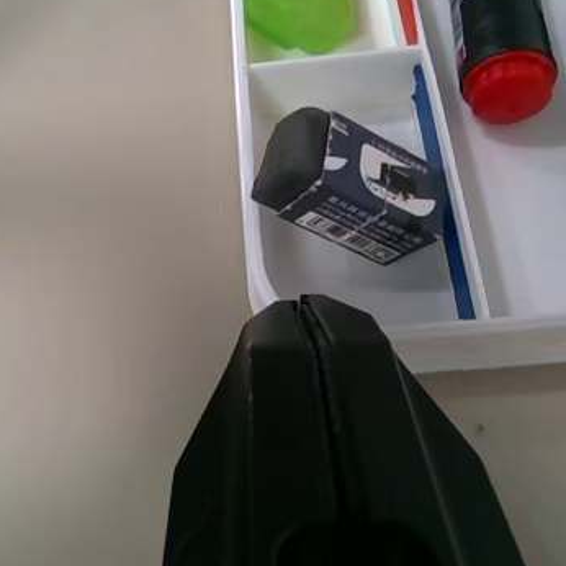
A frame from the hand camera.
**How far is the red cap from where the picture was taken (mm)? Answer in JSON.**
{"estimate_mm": 121}

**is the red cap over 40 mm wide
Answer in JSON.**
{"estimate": false}

